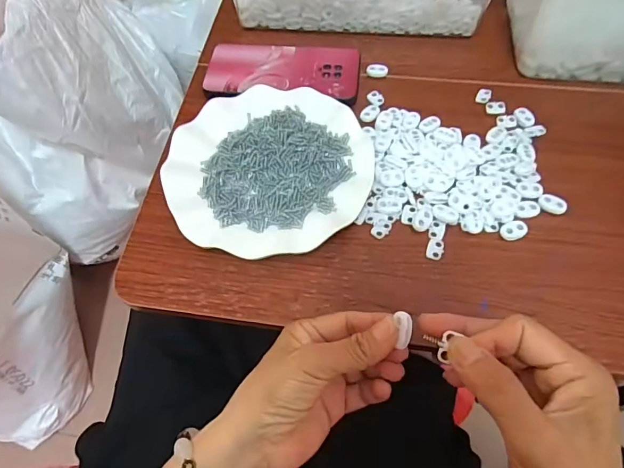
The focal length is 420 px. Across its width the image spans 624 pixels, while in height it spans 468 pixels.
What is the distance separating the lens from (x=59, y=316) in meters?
0.70

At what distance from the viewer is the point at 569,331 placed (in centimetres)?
32.4

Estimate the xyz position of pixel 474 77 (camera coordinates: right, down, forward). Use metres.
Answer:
(0.172, -0.166, 0.455)

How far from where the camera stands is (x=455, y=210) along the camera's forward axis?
0.37 metres

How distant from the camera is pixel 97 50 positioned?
0.61 m

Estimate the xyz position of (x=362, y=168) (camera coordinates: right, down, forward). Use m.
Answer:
(0.044, -0.058, 0.379)

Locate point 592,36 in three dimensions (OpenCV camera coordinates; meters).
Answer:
(0.277, -0.195, 0.430)

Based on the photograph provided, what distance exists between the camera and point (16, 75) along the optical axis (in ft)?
1.72

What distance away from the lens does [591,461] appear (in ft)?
0.66

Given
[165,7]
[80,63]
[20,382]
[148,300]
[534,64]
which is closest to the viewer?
[148,300]

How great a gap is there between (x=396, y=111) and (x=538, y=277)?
0.20 m

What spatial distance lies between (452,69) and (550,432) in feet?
1.24

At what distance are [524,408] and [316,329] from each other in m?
0.13

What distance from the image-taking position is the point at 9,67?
0.52m

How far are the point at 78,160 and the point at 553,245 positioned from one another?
0.66 m

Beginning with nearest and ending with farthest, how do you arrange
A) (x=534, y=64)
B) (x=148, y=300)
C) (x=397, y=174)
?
1. (x=148, y=300)
2. (x=397, y=174)
3. (x=534, y=64)

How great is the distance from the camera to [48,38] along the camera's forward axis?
21.51 inches

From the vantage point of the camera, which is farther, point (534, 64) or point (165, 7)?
point (165, 7)

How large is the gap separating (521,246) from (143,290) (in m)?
0.32

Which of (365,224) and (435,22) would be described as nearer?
(365,224)

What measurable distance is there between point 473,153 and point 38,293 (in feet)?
2.23

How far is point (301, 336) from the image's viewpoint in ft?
0.93

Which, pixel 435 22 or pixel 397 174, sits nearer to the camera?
pixel 397 174
